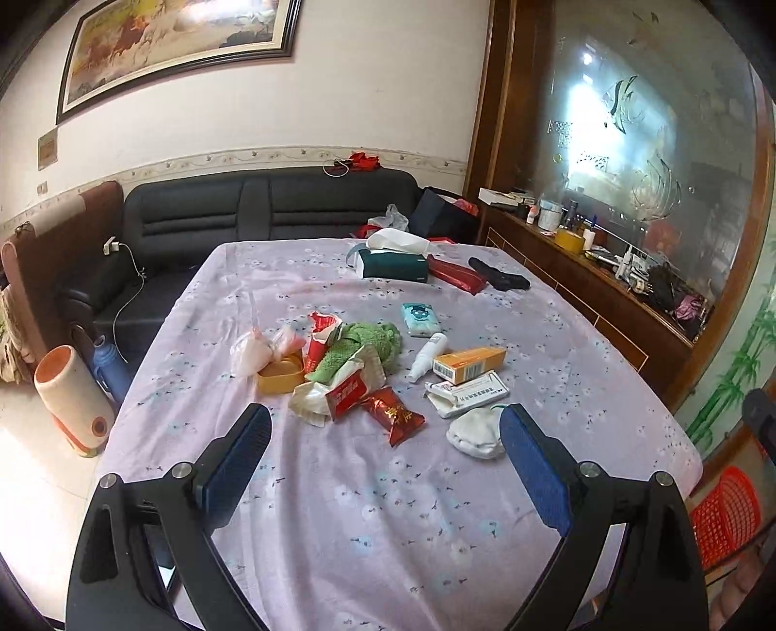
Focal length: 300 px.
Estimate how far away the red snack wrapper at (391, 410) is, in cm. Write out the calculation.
Actual size ≈ 6.5 cm
Endpoints: (376, 390), (410, 435)
Apparent size = √((410 − 376)² + (435 − 390)²) = 56 px
Distance = focal length × actual size ÷ apparent size = 300 × 6.5 ÷ 56 = 34.8 cm
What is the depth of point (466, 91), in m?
1.418
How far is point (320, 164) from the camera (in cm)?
155.2
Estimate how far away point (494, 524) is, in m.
0.236
